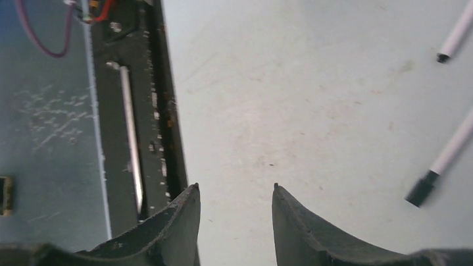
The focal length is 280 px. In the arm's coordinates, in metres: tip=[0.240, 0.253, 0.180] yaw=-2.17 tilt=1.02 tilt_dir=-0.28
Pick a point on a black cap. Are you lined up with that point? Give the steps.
Black cap: at (421, 191)
Going straight down, the gripper lands at: (308, 181)
Offset right in the image ≈ 0.102 m
Offset up in the image ≈ -0.007 m
Image right, in the arm's axes = (cos(yaw), sin(yaw)) = (cos(-2.17), sin(-2.17)) = (-0.564, -0.826)
Image up, in the arm's axes = (-sin(yaw), cos(yaw)) = (0.826, -0.564)
Move = offset right × image right + offset up × image up = 0.102 × (-0.564, -0.826) + (-0.007) × (0.826, -0.564) = (-0.063, -0.080) m
Target = tip + move = (0.240, 0.253) + (-0.063, -0.080) = (0.177, 0.173) m
Length of the move = √((-0.063)² + (-0.080)²) = 0.102 m
Lined up (within 0.02 m)? 0.102 ≥ 0.02, so no
